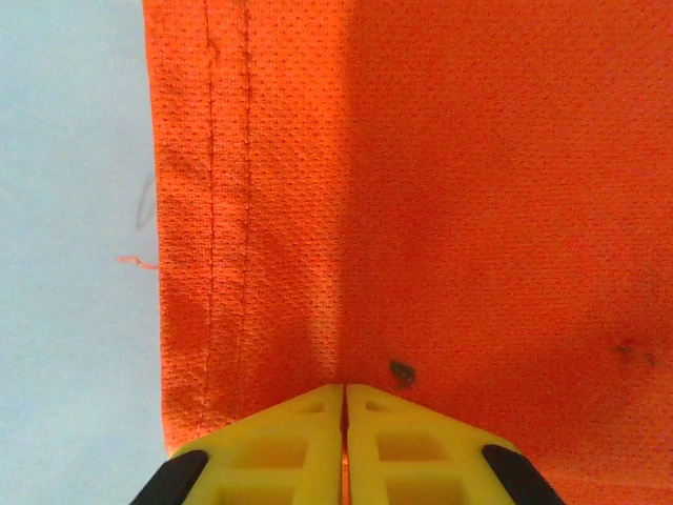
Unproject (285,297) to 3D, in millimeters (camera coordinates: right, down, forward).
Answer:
(-11, 10, 90)

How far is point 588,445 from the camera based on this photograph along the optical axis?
0.095m

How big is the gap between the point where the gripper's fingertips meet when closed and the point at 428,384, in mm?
20

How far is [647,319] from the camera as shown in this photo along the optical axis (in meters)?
0.094

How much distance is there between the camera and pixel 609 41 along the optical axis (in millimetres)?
86

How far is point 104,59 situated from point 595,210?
113mm

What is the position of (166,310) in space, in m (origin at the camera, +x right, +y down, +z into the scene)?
(-0.037, 0.013, 0.090)

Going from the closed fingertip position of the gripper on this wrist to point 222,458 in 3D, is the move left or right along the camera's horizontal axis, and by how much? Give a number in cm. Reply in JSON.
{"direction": "left", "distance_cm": 1.9}

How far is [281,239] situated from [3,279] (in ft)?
0.227

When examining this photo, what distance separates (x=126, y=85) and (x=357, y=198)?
0.057 m

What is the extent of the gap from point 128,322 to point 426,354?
0.232ft

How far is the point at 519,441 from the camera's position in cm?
9.6

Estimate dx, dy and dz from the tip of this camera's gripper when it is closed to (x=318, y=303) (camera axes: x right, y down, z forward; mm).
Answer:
(-6, -24, -3)

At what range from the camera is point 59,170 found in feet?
0.307

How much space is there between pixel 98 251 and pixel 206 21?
57 mm

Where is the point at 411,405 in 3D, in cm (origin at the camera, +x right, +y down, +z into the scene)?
(1.4, 2.9, 7.9)

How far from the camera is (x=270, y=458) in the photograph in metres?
0.071

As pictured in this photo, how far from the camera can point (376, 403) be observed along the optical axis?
81 mm

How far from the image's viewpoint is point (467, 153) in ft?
0.291

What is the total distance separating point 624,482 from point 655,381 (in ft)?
0.081

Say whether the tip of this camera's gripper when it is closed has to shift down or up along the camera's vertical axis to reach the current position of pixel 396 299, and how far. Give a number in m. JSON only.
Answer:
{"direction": "up", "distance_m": 0.024}

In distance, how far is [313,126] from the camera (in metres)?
0.085
